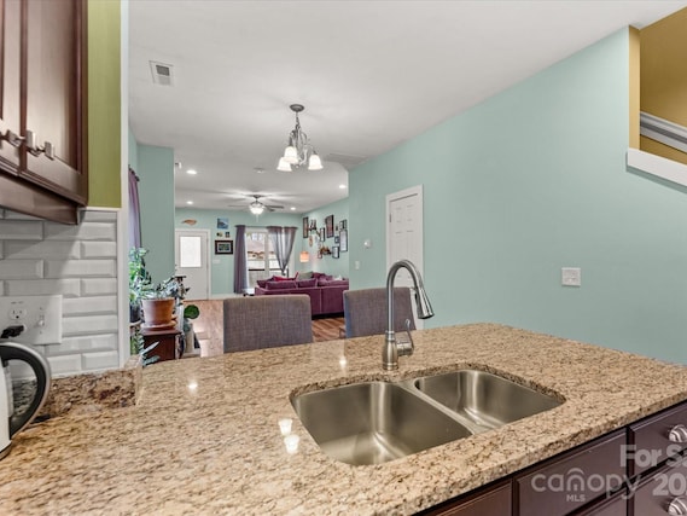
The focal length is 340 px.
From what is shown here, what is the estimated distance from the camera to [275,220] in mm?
10463

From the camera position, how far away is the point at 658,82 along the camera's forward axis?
2.34m

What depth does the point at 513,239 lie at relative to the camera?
2.59m

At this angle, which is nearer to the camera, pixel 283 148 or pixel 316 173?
pixel 283 148

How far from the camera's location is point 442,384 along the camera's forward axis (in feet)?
3.90

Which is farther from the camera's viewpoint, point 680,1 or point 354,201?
point 354,201

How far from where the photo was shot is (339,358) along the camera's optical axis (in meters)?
1.30

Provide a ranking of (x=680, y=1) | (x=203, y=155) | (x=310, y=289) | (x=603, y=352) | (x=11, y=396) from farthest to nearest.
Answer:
(x=310, y=289) → (x=203, y=155) → (x=680, y=1) → (x=603, y=352) → (x=11, y=396)

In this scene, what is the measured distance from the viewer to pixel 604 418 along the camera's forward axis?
0.78 metres

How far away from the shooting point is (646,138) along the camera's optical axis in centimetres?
231

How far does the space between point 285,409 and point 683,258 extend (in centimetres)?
212

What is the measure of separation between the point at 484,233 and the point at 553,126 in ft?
3.04

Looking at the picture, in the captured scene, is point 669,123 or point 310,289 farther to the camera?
point 310,289

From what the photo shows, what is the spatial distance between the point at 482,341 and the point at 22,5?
1.65 m

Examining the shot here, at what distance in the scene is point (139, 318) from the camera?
254 centimetres

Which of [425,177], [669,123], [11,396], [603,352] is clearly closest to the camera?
[11,396]

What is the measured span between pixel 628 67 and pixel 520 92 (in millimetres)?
715

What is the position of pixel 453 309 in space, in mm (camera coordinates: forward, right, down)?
(3181, 1034, 487)

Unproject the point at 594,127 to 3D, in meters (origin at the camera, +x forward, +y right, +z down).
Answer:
(2.07, 1.56, -0.81)

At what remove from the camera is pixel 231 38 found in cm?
208

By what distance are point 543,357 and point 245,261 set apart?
31.3 ft

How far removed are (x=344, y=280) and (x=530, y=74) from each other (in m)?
5.47

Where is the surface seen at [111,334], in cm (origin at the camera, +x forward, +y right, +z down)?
(92, -60, 20)
